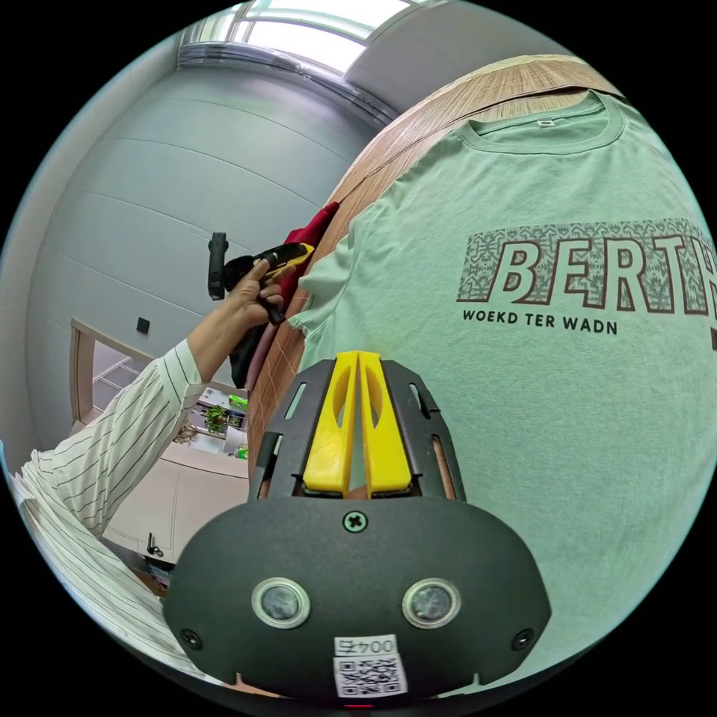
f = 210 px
the surface at (427, 291) distance from the surface at (495, 234):
7.5 cm
farther from lens, the surface at (482, 413) or the surface at (427, 291):
the surface at (427, 291)
the surface at (272, 361) depth value:
56.0 cm
the surface at (499, 413) depth (from camera):
9.5 cm
camera range to the surface at (445, 389):
12.9 cm
the surface at (196, 481) depth from viewpoint:
146.8 cm
estimated depth of the surface at (495, 234):
12.5 cm
measured distance the surface at (499, 413) to the surface at (445, 389):
4.0 cm
